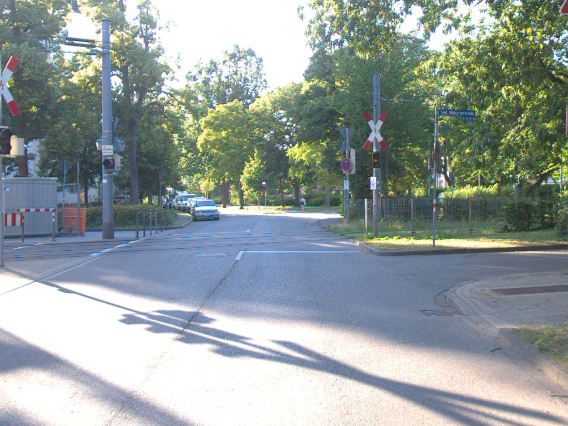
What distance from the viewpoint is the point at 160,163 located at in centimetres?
5612

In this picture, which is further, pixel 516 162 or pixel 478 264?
pixel 516 162

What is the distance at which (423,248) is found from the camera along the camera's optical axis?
18995 millimetres

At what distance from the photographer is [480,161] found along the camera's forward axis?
76.1 ft

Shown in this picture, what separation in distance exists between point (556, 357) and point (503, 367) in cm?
51

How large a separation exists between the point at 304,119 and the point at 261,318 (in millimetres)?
34532

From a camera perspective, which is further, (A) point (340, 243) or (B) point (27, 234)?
(B) point (27, 234)

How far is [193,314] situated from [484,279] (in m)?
5.36

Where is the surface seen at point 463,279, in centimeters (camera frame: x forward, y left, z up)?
(1357, -335, -118)

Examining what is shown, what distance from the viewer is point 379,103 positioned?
37.7m

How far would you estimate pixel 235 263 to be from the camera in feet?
56.0

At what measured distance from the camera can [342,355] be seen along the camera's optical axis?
731 cm

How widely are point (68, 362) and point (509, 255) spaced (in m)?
12.9

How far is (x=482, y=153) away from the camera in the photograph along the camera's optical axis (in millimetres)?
20767

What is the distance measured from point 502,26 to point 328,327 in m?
12.5

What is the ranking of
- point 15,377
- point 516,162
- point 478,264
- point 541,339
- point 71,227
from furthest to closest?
point 71,227 > point 516,162 > point 478,264 > point 541,339 > point 15,377

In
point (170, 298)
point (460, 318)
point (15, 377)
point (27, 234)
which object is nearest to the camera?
point (15, 377)

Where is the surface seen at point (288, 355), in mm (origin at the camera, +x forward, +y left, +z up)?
(7436, -48, -1364)

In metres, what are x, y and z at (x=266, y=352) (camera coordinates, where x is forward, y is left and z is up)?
(7.58, 0.18, -1.36)

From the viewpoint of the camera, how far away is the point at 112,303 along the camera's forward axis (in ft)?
37.6

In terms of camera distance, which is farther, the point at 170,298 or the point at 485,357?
the point at 170,298

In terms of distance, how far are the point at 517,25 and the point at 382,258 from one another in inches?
243

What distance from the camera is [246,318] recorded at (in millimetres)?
9911
